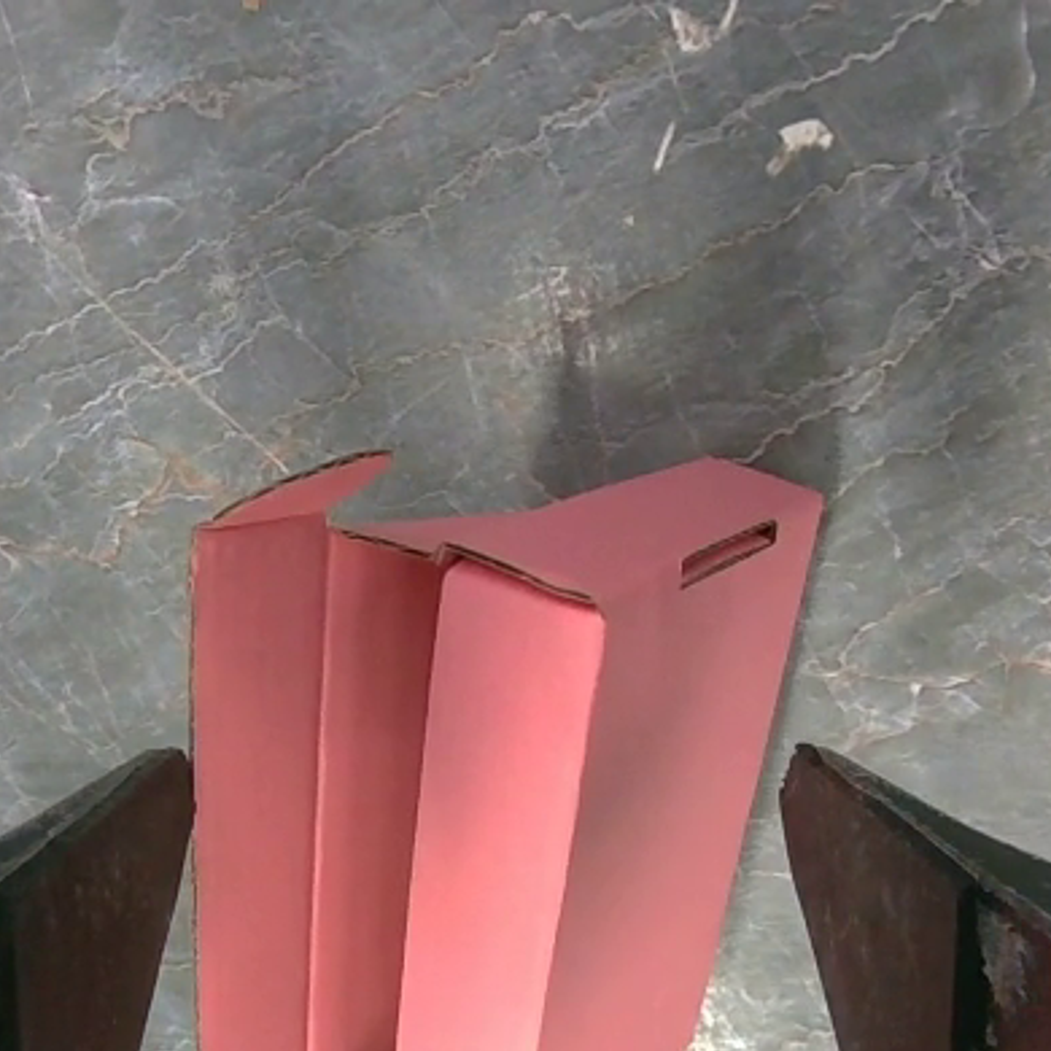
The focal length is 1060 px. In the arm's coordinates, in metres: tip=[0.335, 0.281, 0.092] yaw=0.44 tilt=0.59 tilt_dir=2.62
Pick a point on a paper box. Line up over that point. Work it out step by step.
Paper box: at (483, 728)
Spot straight below the gripper: (483, 777)
Gap right in the image ≈ 0.002 m
Gap up in the image ≈ 0.011 m
Image right, in the arm's axes = (cos(yaw), sin(yaw)) = (cos(0.44), sin(0.44)) = (0.905, 0.426)
Image up, in the arm's axes = (-sin(yaw), cos(yaw)) = (-0.426, 0.905)
Move = gap right × image right + gap up × image up = 0.002 × (0.905, 0.426) + 0.011 × (-0.426, 0.905) = (-0.003, 0.011) m
New position = tip + move = (0.335, 0.281) + (-0.003, 0.011) = (0.332, 0.292) m
Distance to move = √((-0.003)² + 0.011²) = 0.011 m
Lined up already (within 0.02 m)? 0.011 < 0.02, so yes
